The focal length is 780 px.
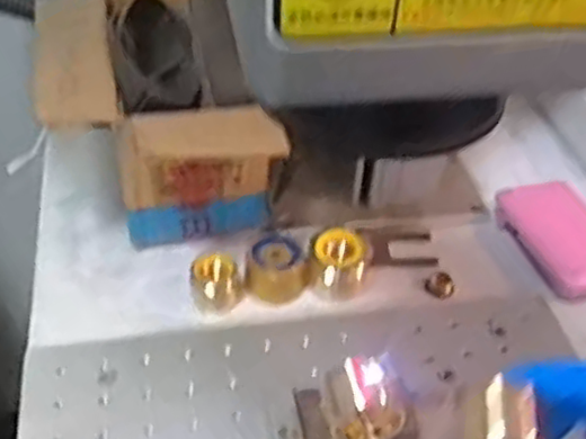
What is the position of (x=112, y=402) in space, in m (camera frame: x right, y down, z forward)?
(-0.106, 0.107, 0.459)

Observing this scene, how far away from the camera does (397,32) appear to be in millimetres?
185

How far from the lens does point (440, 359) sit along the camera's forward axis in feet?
1.610

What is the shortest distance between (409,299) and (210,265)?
139 millimetres

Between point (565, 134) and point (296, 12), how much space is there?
1.829 ft

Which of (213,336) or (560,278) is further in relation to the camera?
(560,278)

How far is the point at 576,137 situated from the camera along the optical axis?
666 mm

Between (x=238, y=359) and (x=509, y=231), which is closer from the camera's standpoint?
(x=238, y=359)

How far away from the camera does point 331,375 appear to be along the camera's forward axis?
0.422 m

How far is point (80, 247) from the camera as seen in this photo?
1.855 ft

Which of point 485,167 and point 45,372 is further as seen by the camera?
point 485,167

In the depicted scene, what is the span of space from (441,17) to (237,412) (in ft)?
1.060

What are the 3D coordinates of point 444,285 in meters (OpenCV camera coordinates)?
(0.105, 0.046, 0.542)

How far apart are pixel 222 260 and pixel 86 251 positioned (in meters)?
0.110

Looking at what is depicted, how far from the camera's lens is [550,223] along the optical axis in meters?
0.564

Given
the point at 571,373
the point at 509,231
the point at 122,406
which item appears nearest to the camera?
the point at 571,373

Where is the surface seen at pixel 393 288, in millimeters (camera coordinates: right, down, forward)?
(71, 48, 546)

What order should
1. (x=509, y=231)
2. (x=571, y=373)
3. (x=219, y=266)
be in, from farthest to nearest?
(x=509, y=231)
(x=219, y=266)
(x=571, y=373)

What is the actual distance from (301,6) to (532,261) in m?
0.430

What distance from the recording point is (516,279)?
1.837 feet

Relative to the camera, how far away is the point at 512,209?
0.587m

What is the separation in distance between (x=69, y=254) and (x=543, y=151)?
0.420 metres

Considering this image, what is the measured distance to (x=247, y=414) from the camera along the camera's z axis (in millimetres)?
454
